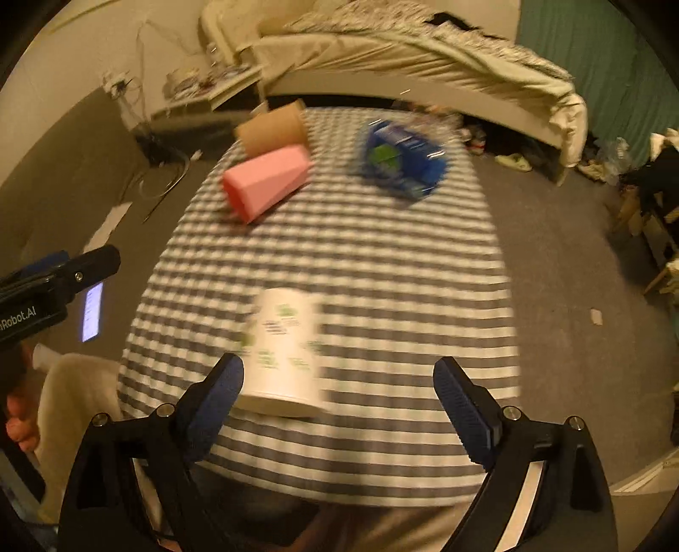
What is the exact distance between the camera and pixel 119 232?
23.39 inches

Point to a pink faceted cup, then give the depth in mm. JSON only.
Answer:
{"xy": [267, 182], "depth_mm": 253}

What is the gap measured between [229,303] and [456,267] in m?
0.227

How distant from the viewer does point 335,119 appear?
41.2 centimetres

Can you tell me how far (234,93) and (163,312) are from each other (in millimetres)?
1149

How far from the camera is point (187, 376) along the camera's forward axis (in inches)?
7.90

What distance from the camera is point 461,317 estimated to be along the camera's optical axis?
0.720ft

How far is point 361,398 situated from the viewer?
0.625ft

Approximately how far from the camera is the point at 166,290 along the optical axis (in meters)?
0.246

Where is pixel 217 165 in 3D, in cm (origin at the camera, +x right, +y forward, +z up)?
(-19.3, 35.2, 19.0)

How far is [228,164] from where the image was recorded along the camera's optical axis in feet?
1.148

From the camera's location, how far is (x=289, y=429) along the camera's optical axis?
17.9cm

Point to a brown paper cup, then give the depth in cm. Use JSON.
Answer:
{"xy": [271, 133], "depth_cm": 28.0}

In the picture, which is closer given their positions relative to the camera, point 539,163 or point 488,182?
point 488,182

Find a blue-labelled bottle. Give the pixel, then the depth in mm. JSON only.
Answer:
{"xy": [401, 159], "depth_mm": 264}

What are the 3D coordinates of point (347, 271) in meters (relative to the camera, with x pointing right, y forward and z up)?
(0.008, 0.249, 0.013)

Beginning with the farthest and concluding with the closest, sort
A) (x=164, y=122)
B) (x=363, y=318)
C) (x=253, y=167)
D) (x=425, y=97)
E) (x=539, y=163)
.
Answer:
(x=539, y=163)
(x=425, y=97)
(x=164, y=122)
(x=253, y=167)
(x=363, y=318)

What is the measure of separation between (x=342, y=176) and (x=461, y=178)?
16.7cm

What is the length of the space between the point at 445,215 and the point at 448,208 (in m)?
0.014

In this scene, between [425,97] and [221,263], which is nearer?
[221,263]
